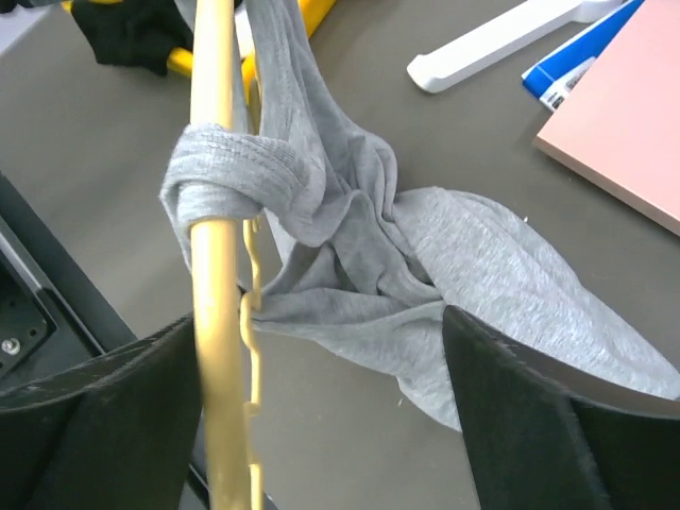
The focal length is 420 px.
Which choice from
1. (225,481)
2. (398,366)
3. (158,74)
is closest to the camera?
(225,481)

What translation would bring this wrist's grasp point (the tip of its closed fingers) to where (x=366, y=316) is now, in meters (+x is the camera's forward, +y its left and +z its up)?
(0.130, -0.021, -0.018)

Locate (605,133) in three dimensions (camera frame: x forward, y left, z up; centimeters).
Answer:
(30.9, -19.9, 9.4)

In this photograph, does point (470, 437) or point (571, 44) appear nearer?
point (470, 437)

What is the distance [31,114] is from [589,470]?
1.944 ft

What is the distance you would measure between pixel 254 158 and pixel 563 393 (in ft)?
0.304

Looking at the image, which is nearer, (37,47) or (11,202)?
(11,202)

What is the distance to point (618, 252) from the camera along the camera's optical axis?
32.5cm

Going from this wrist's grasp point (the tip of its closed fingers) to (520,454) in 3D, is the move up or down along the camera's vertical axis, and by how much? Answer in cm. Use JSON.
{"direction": "down", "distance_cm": 2.1}

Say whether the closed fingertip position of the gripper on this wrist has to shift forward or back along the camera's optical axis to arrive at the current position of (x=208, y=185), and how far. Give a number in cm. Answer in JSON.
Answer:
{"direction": "back", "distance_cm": 3.8}

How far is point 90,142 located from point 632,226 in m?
0.522

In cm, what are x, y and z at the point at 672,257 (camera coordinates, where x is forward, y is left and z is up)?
(31.7, -25.6, 0.1)

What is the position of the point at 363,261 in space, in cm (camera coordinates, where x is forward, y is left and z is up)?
(28.6, -1.6, -0.2)

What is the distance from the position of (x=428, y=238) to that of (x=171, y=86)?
0.341 meters

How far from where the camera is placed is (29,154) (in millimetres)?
451

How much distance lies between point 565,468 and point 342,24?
17.89 inches

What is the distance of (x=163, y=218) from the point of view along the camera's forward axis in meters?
0.400

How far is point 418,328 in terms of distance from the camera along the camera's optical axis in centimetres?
27.8

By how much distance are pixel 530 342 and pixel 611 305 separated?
10.5 centimetres

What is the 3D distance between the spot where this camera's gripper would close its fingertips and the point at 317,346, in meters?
0.202

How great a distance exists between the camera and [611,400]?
0.071 meters

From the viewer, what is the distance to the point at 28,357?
379 mm

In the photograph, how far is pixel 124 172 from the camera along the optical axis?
0.423 m

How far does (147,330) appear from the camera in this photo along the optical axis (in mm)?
373

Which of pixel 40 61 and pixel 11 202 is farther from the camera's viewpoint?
pixel 40 61

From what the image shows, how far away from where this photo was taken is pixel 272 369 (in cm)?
34.5

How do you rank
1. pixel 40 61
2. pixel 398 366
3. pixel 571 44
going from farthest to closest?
pixel 40 61
pixel 571 44
pixel 398 366
